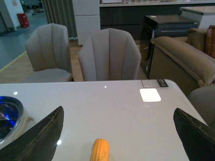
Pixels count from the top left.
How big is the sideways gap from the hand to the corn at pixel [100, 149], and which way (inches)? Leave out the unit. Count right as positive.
-1.1
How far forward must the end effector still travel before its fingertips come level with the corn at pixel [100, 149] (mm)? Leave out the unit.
149
